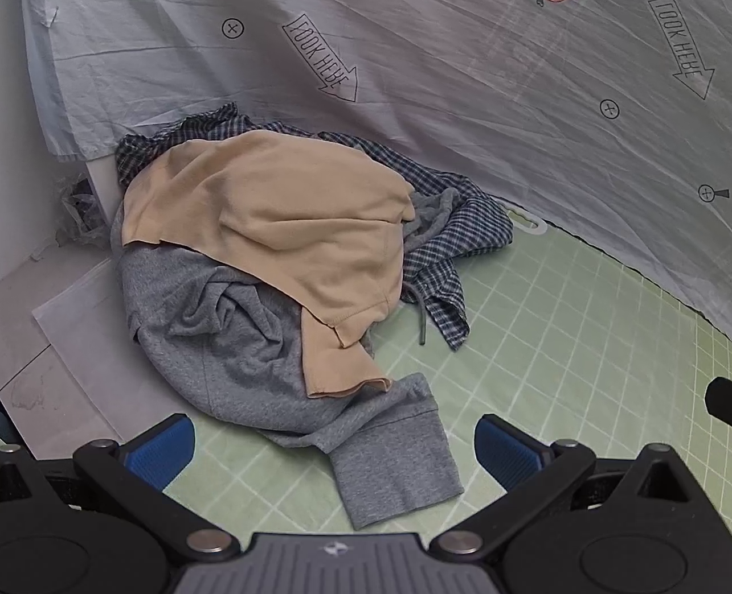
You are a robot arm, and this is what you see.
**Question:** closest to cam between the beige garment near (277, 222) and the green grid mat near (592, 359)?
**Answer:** The beige garment.

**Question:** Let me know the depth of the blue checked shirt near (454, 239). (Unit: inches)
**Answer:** 18.0 in.

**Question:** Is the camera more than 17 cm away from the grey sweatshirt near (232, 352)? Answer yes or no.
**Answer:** Yes.

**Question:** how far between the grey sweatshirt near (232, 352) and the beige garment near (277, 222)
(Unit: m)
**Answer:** 0.119 m.

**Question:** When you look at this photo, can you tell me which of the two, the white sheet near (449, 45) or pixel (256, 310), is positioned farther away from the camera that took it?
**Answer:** The white sheet near (449, 45).

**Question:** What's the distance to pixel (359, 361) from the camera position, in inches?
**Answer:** 13.5 in.

